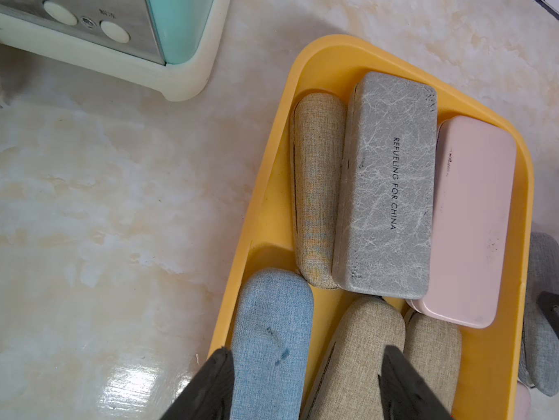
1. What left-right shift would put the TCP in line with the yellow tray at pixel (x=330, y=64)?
2.3 cm right
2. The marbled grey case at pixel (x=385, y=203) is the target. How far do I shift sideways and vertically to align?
6.2 cm right; 0.2 cm up
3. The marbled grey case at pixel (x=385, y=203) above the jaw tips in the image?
Yes
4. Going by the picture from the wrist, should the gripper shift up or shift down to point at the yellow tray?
Up
